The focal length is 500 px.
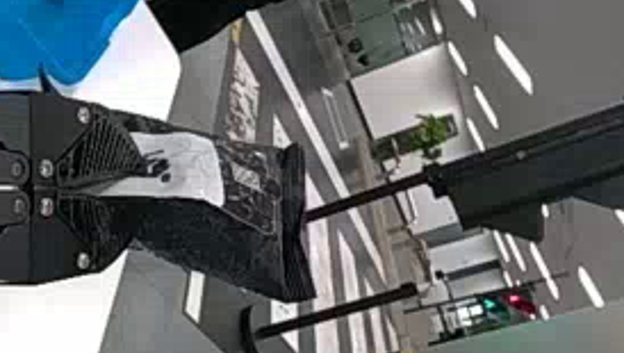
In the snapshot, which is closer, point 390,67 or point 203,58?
point 203,58

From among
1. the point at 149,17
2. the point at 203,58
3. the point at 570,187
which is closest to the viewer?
the point at 149,17

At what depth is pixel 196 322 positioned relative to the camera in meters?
2.140

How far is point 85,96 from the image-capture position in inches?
23.47

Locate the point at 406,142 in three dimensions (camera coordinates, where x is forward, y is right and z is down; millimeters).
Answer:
(7390, 1392, -504)

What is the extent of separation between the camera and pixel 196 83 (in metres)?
3.091

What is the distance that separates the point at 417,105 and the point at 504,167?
5.500 m

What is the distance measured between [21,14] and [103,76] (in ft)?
0.428

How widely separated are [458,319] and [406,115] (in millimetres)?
4342

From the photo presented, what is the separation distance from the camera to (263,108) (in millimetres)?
4262

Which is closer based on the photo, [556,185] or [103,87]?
[103,87]

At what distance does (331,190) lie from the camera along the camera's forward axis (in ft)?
18.952

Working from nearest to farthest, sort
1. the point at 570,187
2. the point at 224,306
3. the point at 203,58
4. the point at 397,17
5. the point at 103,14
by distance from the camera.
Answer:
the point at 103,14 < the point at 570,187 < the point at 224,306 < the point at 203,58 < the point at 397,17

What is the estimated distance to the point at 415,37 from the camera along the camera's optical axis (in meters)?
7.021

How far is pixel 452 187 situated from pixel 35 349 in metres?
1.732

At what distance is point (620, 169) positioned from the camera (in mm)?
1800

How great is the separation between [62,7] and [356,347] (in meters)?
4.602

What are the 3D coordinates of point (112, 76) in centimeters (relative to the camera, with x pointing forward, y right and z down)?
(67.6, -27.6, -13.8)

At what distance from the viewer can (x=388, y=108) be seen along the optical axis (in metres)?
7.382

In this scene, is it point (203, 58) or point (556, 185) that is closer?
point (556, 185)

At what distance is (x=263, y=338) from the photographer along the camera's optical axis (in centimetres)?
260.8

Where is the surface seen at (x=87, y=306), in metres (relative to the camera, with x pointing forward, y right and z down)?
(0.484, -0.225, 0.130)

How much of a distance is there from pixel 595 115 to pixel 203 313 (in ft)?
5.896
